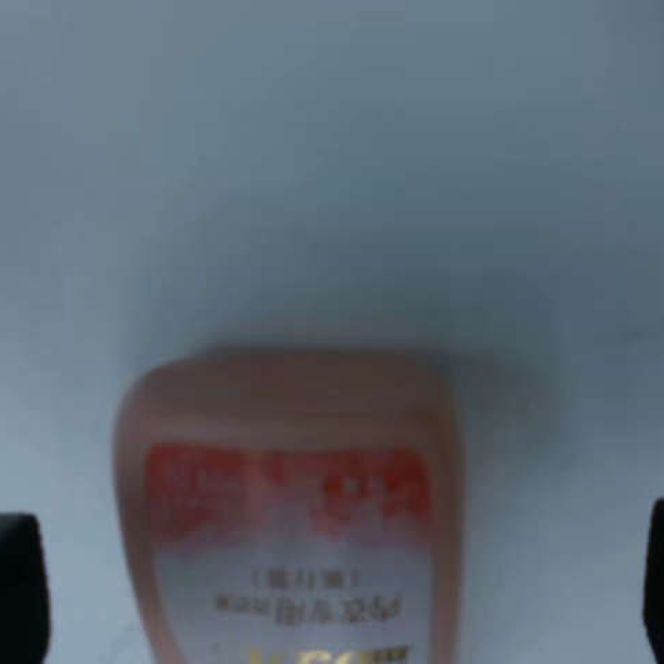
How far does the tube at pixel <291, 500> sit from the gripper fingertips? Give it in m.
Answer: Approx. 0.012m.
